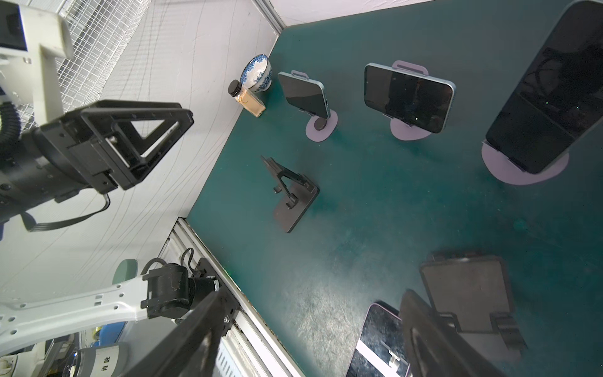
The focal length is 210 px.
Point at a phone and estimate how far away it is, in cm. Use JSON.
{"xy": [413, 97], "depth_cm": 31.1}
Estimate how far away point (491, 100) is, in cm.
33.6
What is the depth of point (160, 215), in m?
0.682
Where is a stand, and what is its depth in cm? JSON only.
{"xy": [503, 169], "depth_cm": 29.8}
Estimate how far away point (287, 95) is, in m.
0.486
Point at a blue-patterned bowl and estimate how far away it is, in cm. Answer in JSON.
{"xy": [254, 69], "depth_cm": 70.2}
